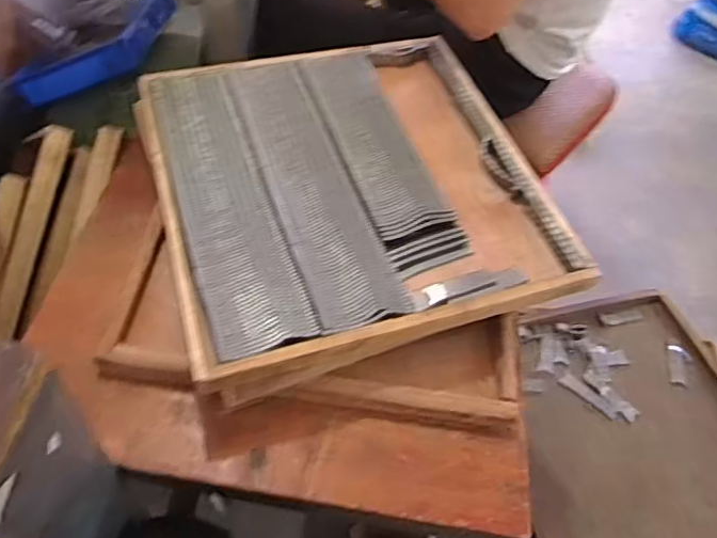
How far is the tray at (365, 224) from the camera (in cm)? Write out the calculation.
Opposite edges: (185, 348), (594, 261)
Actual span ≈ 46.3 cm
Apparent span = √((594 − 185)² + (348 − 261)²) = 418 px
Focal length ≈ 610 px
Distance from the camera = focal length × actual span / apparent span = 610 × 46.3 / 418 = 67.6 cm
